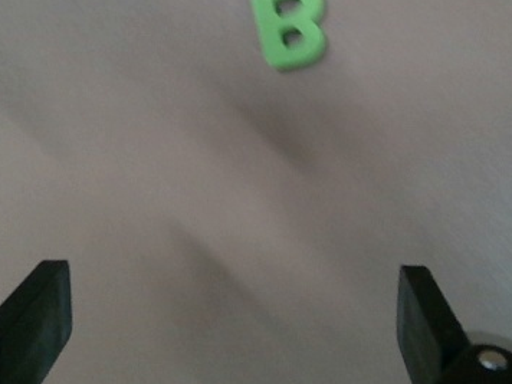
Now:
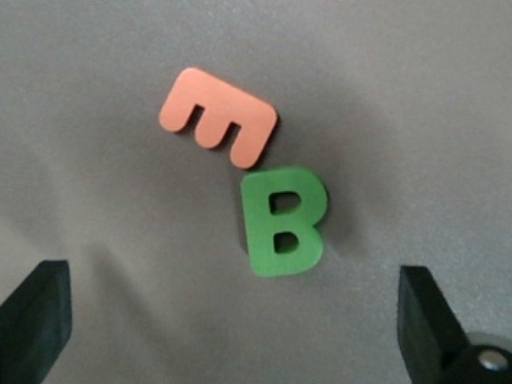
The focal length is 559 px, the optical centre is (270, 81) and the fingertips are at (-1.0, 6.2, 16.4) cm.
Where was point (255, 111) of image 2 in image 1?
out of view
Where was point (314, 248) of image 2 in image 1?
[316, 41]
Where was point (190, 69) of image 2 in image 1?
out of view
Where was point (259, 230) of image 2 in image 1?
[269, 31]
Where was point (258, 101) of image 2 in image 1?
out of view
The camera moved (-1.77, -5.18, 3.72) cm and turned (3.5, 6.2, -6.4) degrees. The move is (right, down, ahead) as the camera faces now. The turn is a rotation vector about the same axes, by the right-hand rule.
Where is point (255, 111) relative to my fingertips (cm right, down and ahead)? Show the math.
In image 1: out of view, so can't triangulate
Depth ~ 16.4 cm
Right of the camera = (x - centre x) * depth / focal length = (255 - 270) * 16.4 / 559 = -0.4 cm
Down from the camera = (y - centre y) * depth / focal length = (111 - 81) * 16.4 / 559 = 0.9 cm
From the fingertips = (right, down, depth) - fingertips = (-0.4, 0.9, 16.4) - (-1.0, 6.2, 16.4) = (0.6, -5.3, 0.0) cm
Between the fingers? no
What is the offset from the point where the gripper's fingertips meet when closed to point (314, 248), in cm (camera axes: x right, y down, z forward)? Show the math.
In image 1: (316, 41)
Lens distortion: small
With the camera's turn undone = (316, 41) rotated by (-3.5, -6.2, 6.4) degrees = (258, 77)
Disparity in y = 77 - 248 = -171 px
Pixels from centre = 77 - 81 = -4 px
Depth = (focal length * move down - pixels from centre * move ahead) / disparity = (559 * (-5.18) - (-4) * 3.72) / (-171) = (-2895.62 - (-14.88)) / (-171) = -2880.74 / (-171) = 16.8 cm
Right of the camera = (x - centre x) * depth / focal length = (314 - 270) * 16.8 / 559 = 1.3 cm
Down from the camera = (y - centre y) * depth / focal length = (248 - 81) * 16.8 / 559 = 5.0 cm
From the fingertips = (right, down, depth) - fingertips = (1.3, 5.0, 16.8) - (-1.0, 6.2, 16.4) = (2.3, -1.2, 0.4) cm
Between the fingers? maybe
